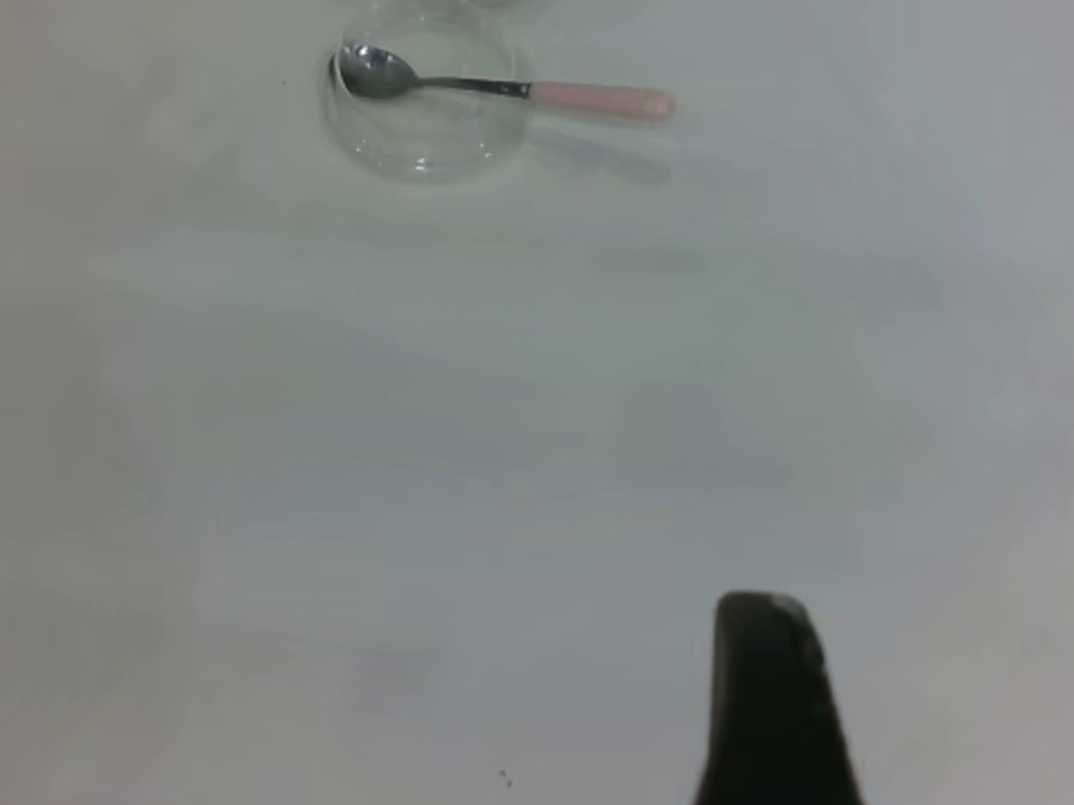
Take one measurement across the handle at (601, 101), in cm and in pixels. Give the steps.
Real size ~ 6.1 cm
Edges: (528, 97), (672, 106)
Size in pixels = sqrt((672 - 528)**2 + (106 - 97)**2) = 144 px
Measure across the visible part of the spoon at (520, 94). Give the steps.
Real size ~ 14.2 cm
Edges: (340, 66), (667, 118)
Size in pixels = sqrt((667 - 340)**2 + (118 - 66)**2) = 331 px
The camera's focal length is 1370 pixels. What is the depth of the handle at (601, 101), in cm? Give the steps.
Distance from the camera = focal length * real size / size in pixels = 1370 * 6.1 / 144 = 58.0 cm
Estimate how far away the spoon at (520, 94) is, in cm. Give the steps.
Distance from the camera = focal length * real size / size in pixels = 1370 * 14.2 / 331 = 58.8 cm
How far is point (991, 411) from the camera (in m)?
0.53
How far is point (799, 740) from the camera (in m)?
0.10
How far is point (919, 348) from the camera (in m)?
0.54
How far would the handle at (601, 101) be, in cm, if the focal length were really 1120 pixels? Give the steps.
Distance from the camera = focal length * real size / size in pixels = 1120 * 6.1 / 144 = 47.4 cm
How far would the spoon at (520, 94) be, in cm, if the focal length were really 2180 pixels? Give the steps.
Distance from the camera = focal length * real size / size in pixels = 2180 * 14.2 / 331 = 93.5 cm
